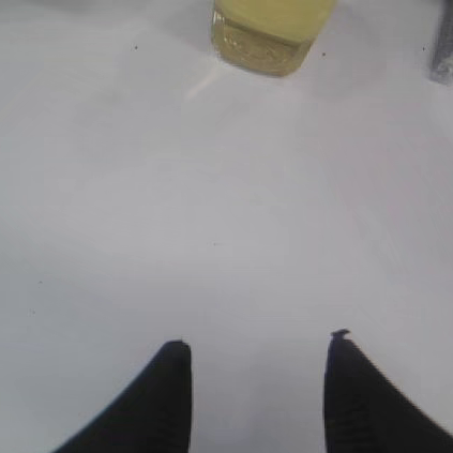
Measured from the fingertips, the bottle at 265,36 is two hundred twenty millimetres away.
